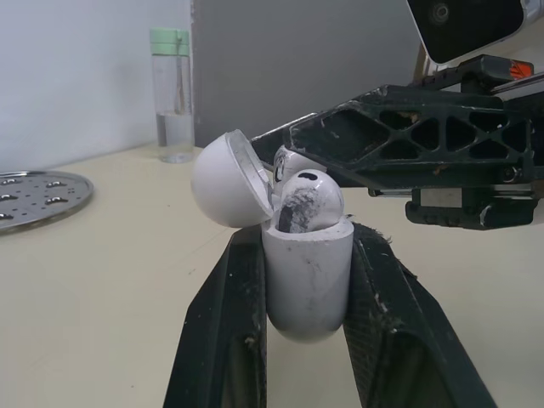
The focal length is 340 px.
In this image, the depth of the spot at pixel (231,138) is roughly 7.8 cm.
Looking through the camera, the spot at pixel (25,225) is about 42.2 cm away.
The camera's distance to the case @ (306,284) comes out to 7.1 cm.
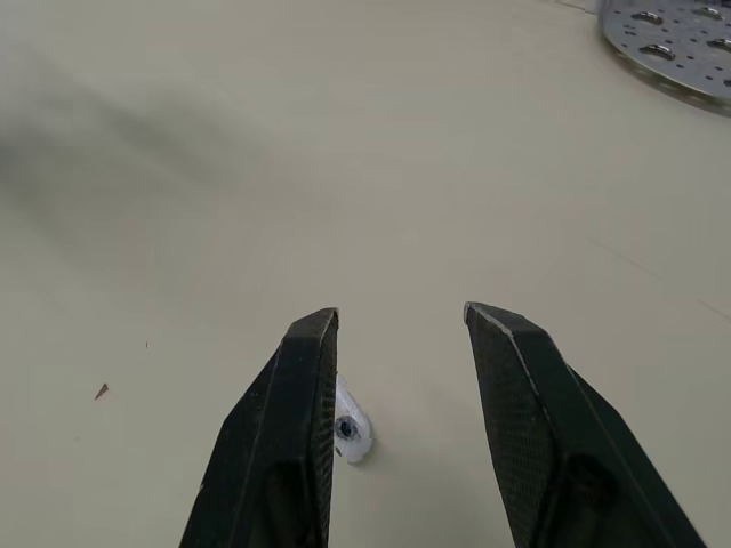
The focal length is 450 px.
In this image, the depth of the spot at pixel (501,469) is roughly 7.8 cm.
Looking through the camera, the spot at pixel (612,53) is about 40.6 cm away.
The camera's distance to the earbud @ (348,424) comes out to 15.7 cm.
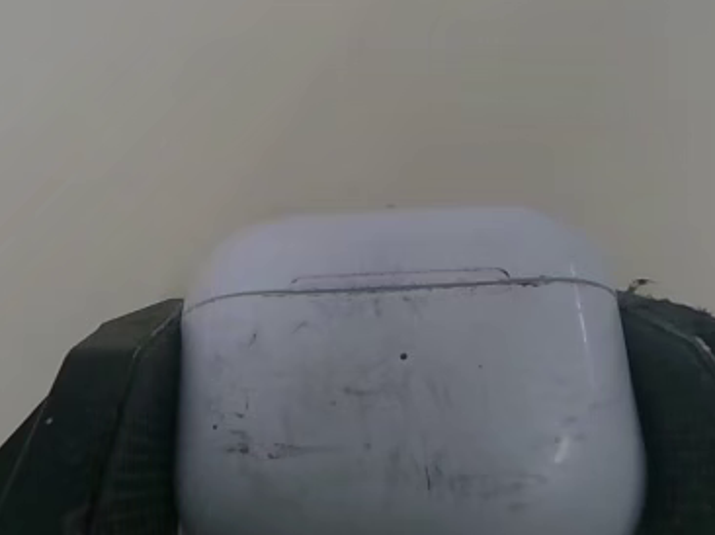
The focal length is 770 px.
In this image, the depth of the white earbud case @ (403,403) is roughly 7.7 cm.
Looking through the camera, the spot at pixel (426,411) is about 7.7 cm away.
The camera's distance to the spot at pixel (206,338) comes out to 8.4 cm.
